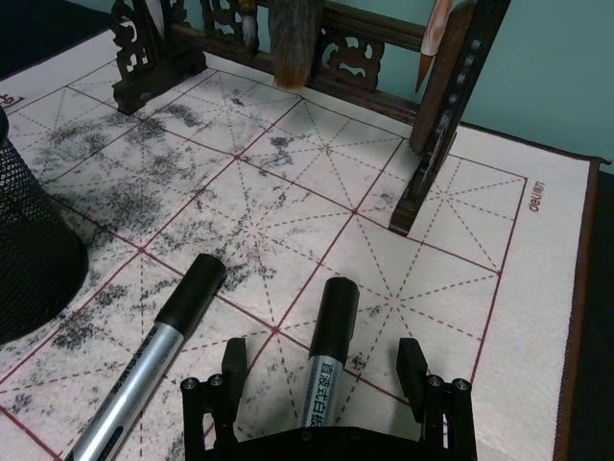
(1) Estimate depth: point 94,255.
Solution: 0.229m.
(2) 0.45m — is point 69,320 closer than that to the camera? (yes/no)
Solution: Yes.
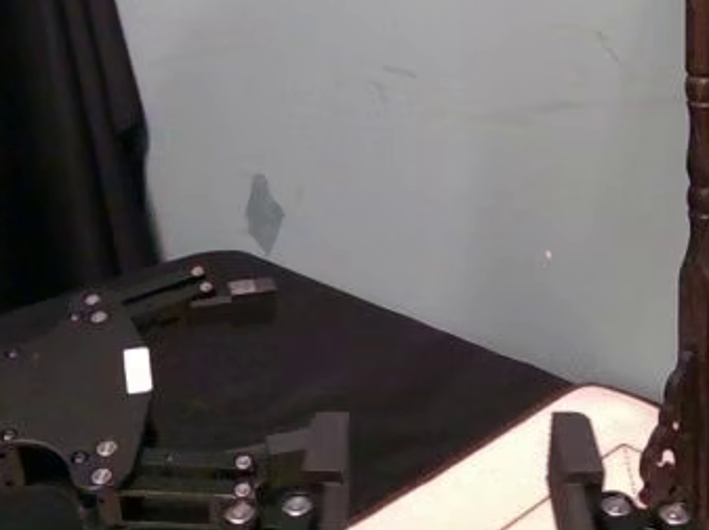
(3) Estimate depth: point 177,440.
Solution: 0.511m.
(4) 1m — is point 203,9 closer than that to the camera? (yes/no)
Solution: Yes.
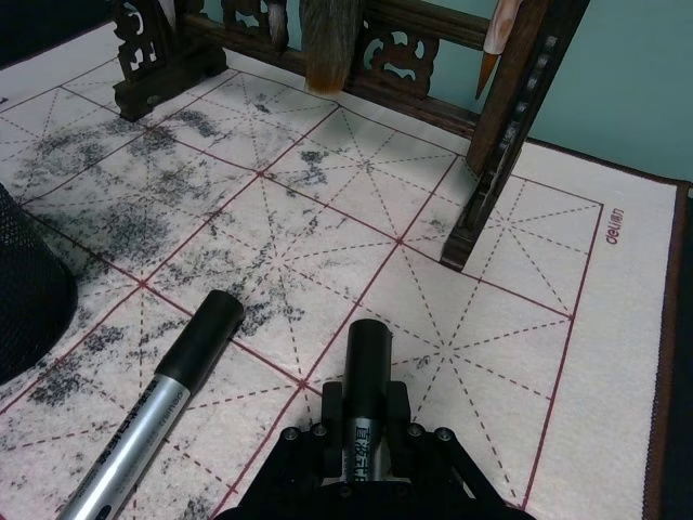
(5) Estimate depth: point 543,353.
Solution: 0.203m.
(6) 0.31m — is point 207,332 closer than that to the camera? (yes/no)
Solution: Yes.
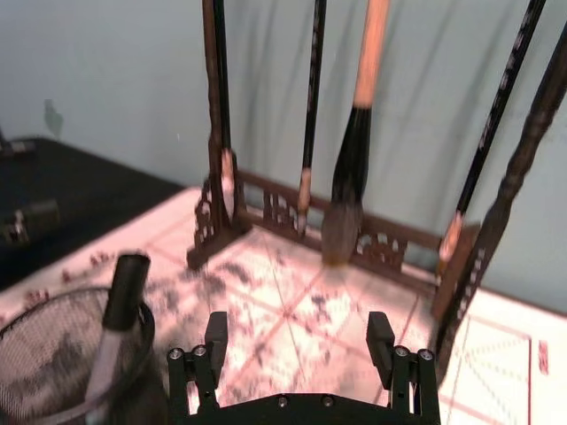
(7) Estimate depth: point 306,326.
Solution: 0.326m.
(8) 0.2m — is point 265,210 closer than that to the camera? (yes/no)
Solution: No.
